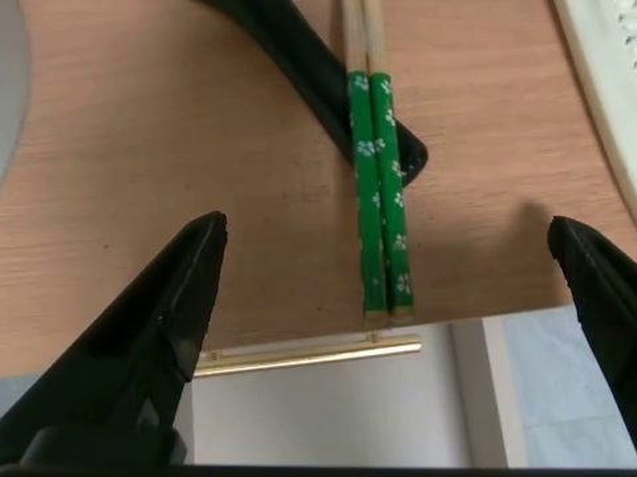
Query: Find the distance between point column 320, row 39 and the camera. Report lengths in inches.
Result: 6.0
Query: Where along the depth axis is the black utensil handle located at column 321, row 80, counting from the camera? Report lengths in inches.
Result: 5.8
Query: delta depth point column 333, row 418 vs point column 400, row 188? Report lengths in inches.
Result: 14.4
Query: Measure how far point column 181, row 180 and the black utensil handle located at column 321, row 80 are from each other. Report lengths in inches.
Result: 2.3
Query: How far into the scene is point column 181, row 180, counting from the camera? Report lengths in inches.
Result: 5.9
Query: How far is point column 230, row 451 located from point column 400, row 188? Report lengths in inches.
Result: 18.2
